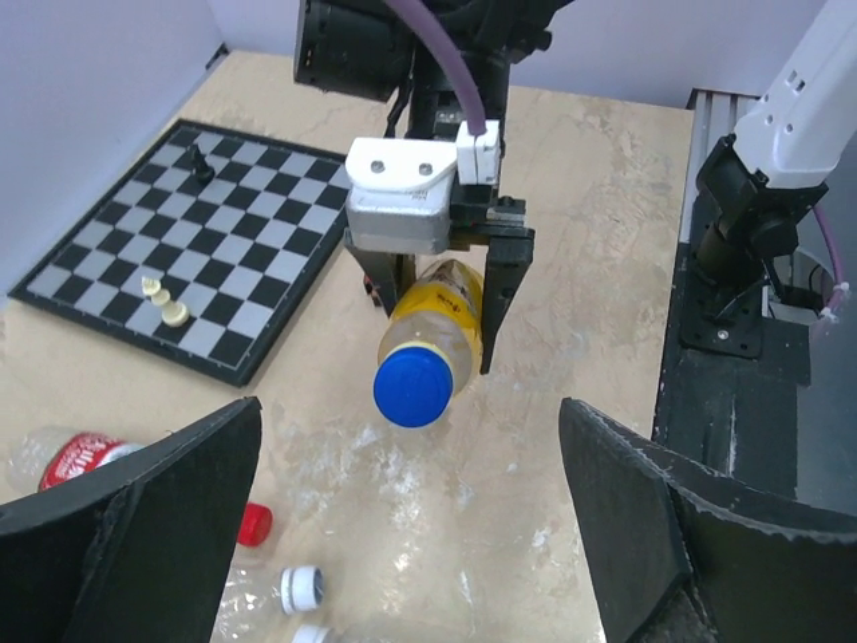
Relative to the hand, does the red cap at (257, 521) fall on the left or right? left
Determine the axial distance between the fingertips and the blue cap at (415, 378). approx. 0.039 metres
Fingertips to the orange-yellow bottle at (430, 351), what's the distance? approx. 0.060 metres
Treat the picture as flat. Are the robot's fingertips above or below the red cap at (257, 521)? above
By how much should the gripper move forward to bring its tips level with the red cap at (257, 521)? approx. 0.075 metres
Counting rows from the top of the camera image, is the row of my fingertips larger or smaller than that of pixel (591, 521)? smaller
